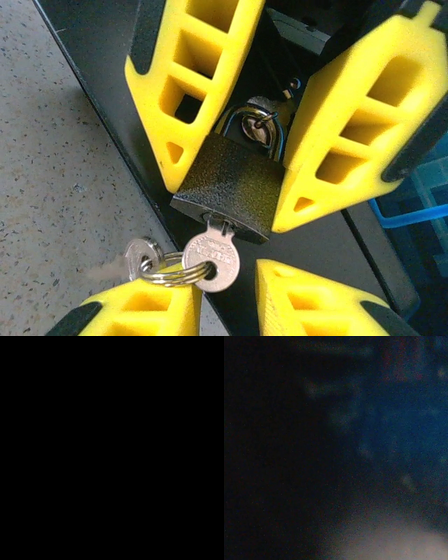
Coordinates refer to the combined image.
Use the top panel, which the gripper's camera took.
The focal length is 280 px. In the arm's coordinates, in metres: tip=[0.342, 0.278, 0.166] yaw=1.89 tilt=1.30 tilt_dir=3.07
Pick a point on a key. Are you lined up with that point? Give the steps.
Key: pixel (214, 260)
Where the gripper would land if lowered vertically: (28, 317)
Gap right in the picture ≈ -0.016 m (measured in the arm's xy plane; from this camera angle, the point appears right of the landing spot)
Gap up in the picture ≈ -0.001 m
Picture right, in the arm's axes = (cos(yaw), sin(yaw)) = (cos(1.89), sin(1.89)) = (-0.314, 0.949)
Picture up, in the arm's axes = (-sin(yaw), cos(yaw)) = (-0.949, -0.314)
Move = gap right · picture right + gap up · picture up = -0.016 · (-0.314, 0.949) + (-0.001) · (-0.949, -0.314) = (0.006, -0.015) m
Target = tip + move = (0.342, 0.278) + (0.006, -0.015) = (0.348, 0.263) m
Distance to move = √(0.006² + (-0.015)²) = 0.016 m
Lined up (within 0.02 m)? 0.016 < 0.02, so yes
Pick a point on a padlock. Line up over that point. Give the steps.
Padlock: pixel (227, 187)
Where the gripper would land if lowered vertically: (28, 317)
Gap right in the picture ≈ -0.022 m (measured in the arm's xy plane; from this camera angle, the point appears right of the landing spot)
Gap up in the picture ≈ 0.018 m
Picture right, in the arm's axes = (cos(yaw), sin(yaw)) = (cos(1.89), sin(1.89)) = (-0.314, 0.949)
Picture up, in the arm's axes = (-sin(yaw), cos(yaw)) = (-0.949, -0.314)
Move = gap right · picture right + gap up · picture up = -0.022 · (-0.314, 0.949) + 0.018 · (-0.949, -0.314) = (-0.010, -0.027) m
Target = tip + move = (0.342, 0.278) + (-0.010, -0.027) = (0.332, 0.251) m
Distance to move = √((-0.010)² + (-0.027)²) = 0.029 m
Already lined up (within 0.02 m)? 0.029 ≥ 0.02, so no
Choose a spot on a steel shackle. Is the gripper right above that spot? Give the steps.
Steel shackle: pixel (241, 119)
Where the gripper would land if lowered vertically: (28, 317)
Gap right in the picture ≈ -0.017 m (measured in the arm's xy plane; from this camera angle, the point appears right of the landing spot)
Gap up in the picture ≈ 0.049 m
Picture right, in the arm's axes = (cos(yaw), sin(yaw)) = (cos(1.89), sin(1.89)) = (-0.314, 0.949)
Picture up, in the arm's axes = (-sin(yaw), cos(yaw)) = (-0.949, -0.314)
Move = gap right · picture right + gap up · picture up = -0.017 · (-0.314, 0.949) + 0.049 · (-0.949, -0.314) = (-0.041, -0.032) m
Target = tip + move = (0.342, 0.278) + (-0.041, -0.032) = (0.301, 0.246) m
Distance to move = √((-0.041)² + (-0.032)²) = 0.052 m
Lined up (within 0.02 m)? 0.052 ≥ 0.02, so no
